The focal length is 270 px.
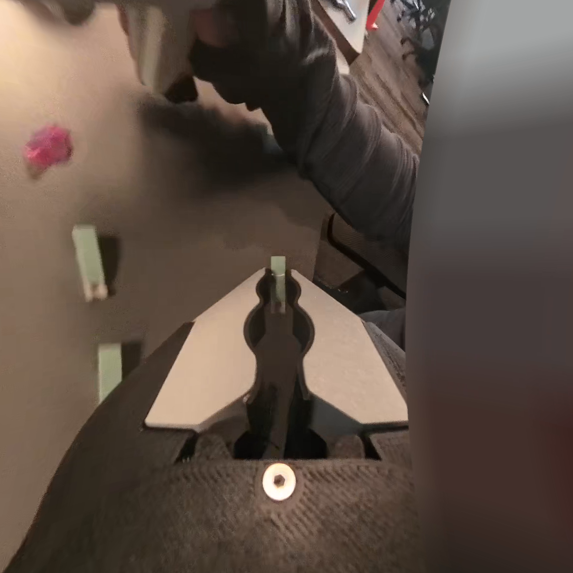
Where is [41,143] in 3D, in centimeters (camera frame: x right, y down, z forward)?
(-11.9, -6.9, 13.2)

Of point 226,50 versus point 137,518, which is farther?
point 226,50

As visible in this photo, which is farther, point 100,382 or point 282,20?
point 282,20

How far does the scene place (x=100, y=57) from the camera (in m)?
0.173

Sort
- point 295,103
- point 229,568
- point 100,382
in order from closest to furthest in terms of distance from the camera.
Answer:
point 229,568, point 100,382, point 295,103

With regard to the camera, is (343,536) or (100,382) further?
(100,382)

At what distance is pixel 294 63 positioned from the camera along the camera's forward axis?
0.191m

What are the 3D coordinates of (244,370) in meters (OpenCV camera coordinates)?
(-0.012, 0.025, 0.076)

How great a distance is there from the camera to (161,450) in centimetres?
5.6

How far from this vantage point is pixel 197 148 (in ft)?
0.652

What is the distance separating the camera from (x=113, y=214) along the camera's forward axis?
0.146 metres

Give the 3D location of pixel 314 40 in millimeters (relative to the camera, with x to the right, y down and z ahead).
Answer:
(18, -163, 188)

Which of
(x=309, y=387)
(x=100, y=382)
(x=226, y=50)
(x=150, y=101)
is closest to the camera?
(x=309, y=387)

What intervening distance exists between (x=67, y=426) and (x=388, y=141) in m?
0.299

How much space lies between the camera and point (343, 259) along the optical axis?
858 mm

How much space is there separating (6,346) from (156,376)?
81 mm

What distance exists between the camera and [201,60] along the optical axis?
0.161 metres

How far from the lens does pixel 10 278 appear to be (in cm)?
11.2

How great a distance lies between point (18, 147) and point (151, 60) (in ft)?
0.274

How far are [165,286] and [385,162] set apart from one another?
0.713 ft

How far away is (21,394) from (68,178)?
10.4 centimetres

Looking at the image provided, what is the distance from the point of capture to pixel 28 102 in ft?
0.454

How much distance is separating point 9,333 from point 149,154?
4.91 inches
